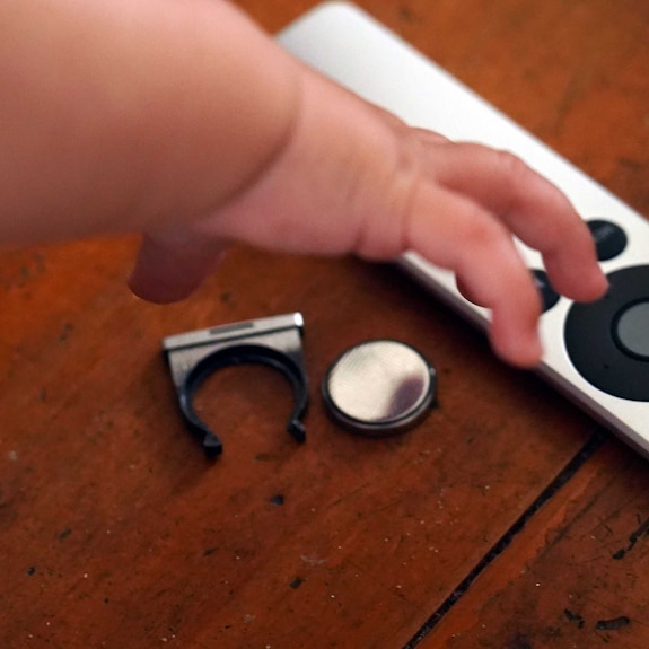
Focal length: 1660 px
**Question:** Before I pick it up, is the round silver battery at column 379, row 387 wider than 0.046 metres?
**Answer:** No.

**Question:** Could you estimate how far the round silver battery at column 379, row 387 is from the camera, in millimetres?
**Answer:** Estimated at 290 millimetres.

